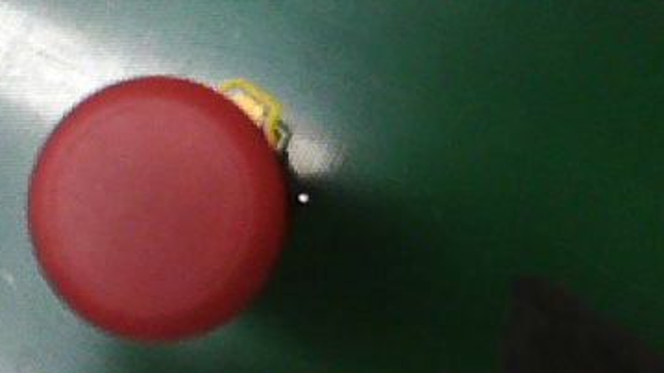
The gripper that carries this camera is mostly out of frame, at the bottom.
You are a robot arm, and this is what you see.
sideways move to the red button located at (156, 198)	left by 11 millimeters
